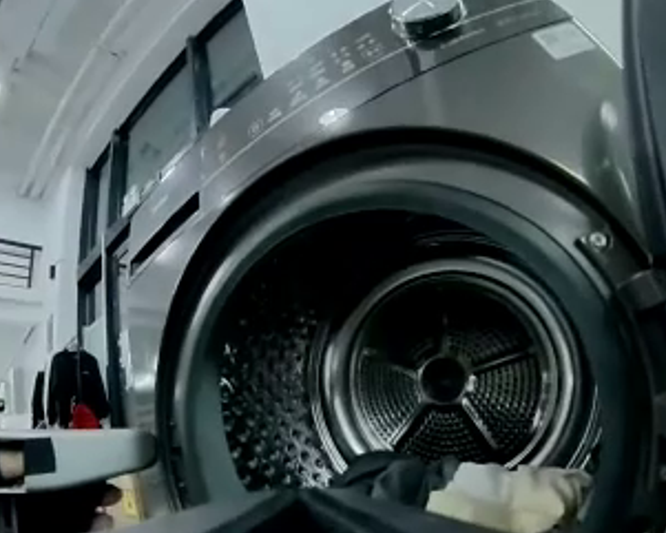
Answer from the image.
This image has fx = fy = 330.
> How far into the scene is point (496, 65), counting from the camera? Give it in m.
0.2
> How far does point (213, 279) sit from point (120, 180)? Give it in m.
4.2
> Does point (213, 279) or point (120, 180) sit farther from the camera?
point (120, 180)
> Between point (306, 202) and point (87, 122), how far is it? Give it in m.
5.2
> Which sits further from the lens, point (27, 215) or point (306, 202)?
point (27, 215)
